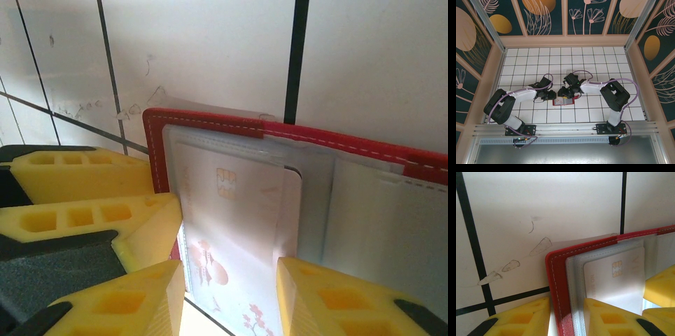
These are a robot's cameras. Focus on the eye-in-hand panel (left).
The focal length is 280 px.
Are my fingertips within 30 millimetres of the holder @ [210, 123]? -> No
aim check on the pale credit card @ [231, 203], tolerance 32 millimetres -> Yes
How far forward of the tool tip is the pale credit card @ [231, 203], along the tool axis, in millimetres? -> 17
